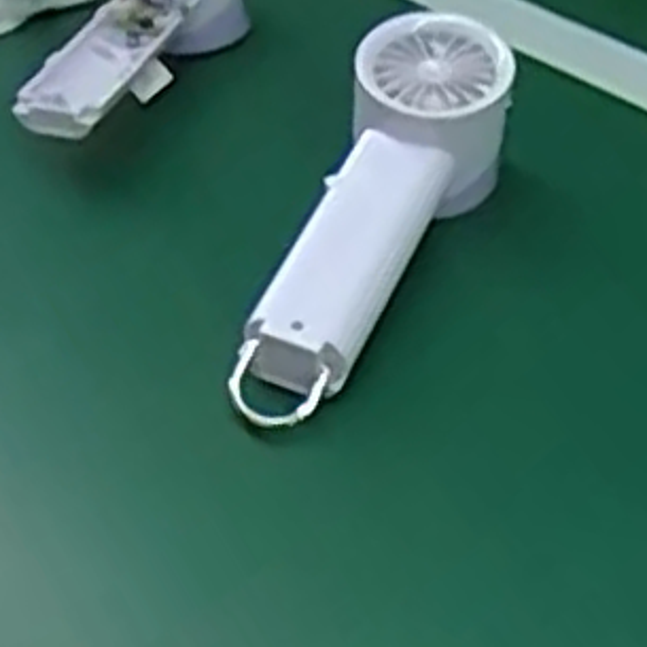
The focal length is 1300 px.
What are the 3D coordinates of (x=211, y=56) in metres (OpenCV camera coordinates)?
(-0.058, -0.138, 0.675)

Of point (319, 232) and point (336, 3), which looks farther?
point (336, 3)

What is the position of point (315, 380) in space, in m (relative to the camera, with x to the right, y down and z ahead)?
(-0.003, 0.021, 0.465)

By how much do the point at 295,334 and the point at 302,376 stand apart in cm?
1.6

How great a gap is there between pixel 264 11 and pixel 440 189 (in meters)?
0.220

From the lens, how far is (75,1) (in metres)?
0.724

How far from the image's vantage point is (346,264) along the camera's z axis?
49.0cm

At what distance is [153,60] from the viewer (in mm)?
629

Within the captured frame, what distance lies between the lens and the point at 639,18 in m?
1.144

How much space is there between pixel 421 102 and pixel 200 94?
169 mm

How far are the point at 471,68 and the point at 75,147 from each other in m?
0.196

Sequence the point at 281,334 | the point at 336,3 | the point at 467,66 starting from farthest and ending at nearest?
the point at 336,3 → the point at 467,66 → the point at 281,334

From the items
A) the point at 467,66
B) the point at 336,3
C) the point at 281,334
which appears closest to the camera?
the point at 281,334

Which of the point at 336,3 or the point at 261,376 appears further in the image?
the point at 336,3

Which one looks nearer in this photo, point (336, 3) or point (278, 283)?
point (278, 283)

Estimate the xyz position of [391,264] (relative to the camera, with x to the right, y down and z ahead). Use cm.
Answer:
(2.6, -2.3, 49.9)

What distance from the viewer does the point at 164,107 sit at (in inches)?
25.60

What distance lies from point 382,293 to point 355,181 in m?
0.049

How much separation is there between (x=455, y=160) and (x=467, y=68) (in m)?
0.044

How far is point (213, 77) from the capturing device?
669mm

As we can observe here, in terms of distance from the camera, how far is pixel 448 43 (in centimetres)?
54.5

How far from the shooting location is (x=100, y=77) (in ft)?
1.940

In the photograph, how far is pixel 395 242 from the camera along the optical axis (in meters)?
0.503
